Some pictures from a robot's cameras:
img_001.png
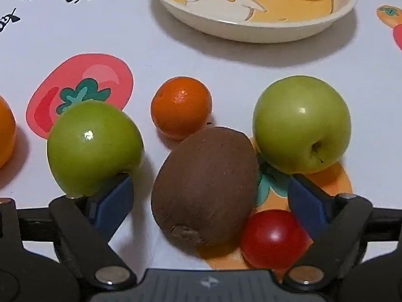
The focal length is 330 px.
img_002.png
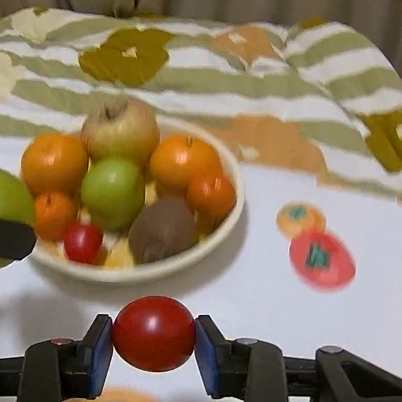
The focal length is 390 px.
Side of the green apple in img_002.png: left.
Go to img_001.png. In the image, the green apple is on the right.
